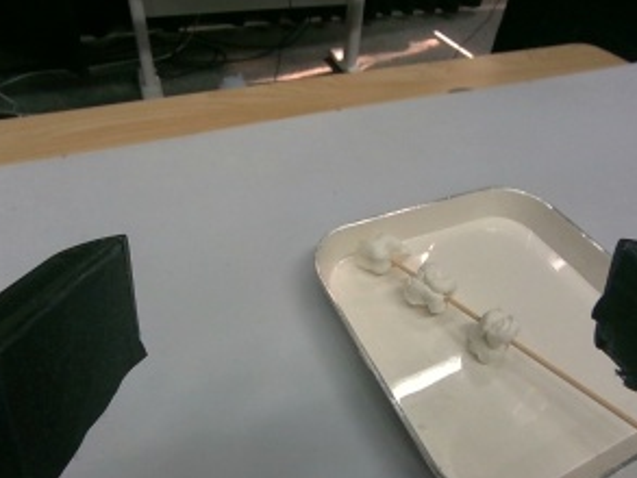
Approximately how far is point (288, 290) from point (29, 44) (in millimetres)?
1609

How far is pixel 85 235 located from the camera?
260 millimetres

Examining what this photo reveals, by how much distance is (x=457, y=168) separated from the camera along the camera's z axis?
0.326 metres

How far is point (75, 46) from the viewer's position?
55.15 inches

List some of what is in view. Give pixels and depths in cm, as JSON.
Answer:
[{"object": "small white square tray", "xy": [514, 209], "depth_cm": 28.4}, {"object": "skewer", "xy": [557, 370], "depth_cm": 21.0}]

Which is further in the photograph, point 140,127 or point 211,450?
point 140,127

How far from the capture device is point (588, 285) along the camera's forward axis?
25.1 centimetres

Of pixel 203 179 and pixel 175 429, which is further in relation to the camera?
pixel 203 179

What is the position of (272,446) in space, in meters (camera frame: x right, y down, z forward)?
(-0.018, 0.081, 0.184)

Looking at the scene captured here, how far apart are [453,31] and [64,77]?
163.7 cm

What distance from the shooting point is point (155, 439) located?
7.21 inches

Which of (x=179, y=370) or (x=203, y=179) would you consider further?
(x=203, y=179)

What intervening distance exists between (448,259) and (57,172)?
246mm

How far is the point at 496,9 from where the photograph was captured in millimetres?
2366

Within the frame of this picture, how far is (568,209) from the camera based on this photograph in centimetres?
30.1

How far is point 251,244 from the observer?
262 mm

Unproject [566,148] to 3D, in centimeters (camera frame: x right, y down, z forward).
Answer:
(18.7, -6.8, 35.2)

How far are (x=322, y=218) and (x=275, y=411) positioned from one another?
12.2cm
